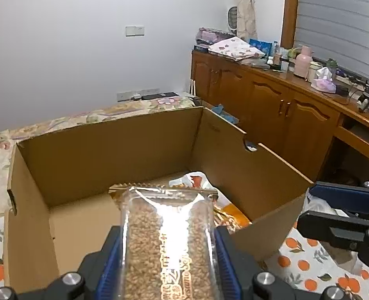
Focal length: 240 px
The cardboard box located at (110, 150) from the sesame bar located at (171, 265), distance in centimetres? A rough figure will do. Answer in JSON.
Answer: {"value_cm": 28}
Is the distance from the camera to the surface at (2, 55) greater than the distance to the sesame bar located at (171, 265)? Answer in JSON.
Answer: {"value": true}
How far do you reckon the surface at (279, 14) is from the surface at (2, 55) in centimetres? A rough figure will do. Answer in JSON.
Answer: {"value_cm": 230}
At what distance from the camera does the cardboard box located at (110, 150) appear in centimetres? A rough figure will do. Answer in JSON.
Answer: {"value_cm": 36}
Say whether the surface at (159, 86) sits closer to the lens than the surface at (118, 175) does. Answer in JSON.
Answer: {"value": false}
